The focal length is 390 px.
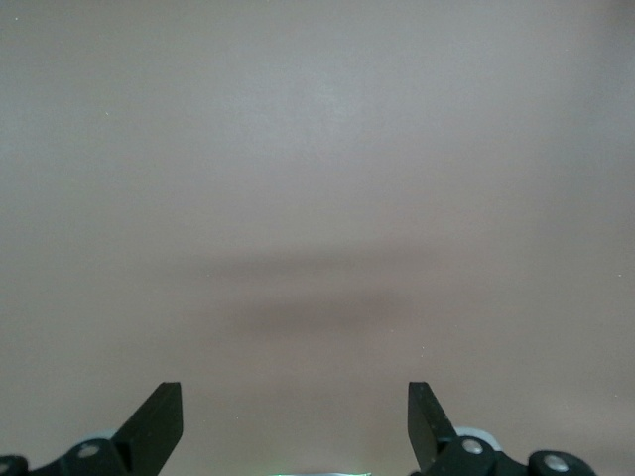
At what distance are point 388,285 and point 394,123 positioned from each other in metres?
0.251

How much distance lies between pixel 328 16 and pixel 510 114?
30.0 centimetres

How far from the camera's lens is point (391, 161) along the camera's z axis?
57.9 centimetres

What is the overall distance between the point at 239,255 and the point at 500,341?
45.6cm

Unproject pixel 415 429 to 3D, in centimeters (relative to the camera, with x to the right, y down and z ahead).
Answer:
(3.4, 6.7, 13.6)

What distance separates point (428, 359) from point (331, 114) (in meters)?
0.429

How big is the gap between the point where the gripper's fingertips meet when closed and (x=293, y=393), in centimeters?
53.6

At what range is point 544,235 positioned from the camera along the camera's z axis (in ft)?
1.984

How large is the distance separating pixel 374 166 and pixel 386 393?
38.6 cm

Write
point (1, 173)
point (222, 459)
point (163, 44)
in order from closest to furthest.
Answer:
point (163, 44)
point (1, 173)
point (222, 459)

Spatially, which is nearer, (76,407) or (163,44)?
(163,44)

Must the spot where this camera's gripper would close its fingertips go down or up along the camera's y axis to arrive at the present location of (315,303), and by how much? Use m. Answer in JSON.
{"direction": "down", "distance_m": 0.038}

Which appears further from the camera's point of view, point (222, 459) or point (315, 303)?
point (222, 459)

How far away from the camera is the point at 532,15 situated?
0.536 meters

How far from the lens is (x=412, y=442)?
15.0 centimetres

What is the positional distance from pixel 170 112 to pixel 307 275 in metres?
0.319

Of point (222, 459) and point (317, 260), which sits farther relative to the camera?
point (222, 459)

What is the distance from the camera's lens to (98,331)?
63.5 centimetres

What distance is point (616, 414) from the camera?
0.674 meters

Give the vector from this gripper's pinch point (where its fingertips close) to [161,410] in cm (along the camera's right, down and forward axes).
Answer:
(-4.4, -0.5, -3.3)

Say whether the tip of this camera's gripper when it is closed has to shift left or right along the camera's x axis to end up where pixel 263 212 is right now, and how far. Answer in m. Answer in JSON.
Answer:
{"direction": "left", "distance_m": 0.078}

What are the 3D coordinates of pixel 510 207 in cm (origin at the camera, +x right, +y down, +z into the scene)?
(29.5, -5.4, 59.5)

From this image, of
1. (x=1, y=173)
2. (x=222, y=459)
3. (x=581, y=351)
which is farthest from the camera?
(x=222, y=459)

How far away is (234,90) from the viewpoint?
0.556 meters

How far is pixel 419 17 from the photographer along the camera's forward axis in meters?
0.536

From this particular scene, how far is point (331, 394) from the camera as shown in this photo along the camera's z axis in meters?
0.662

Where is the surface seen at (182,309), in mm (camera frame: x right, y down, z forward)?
(-227, 111, 628)
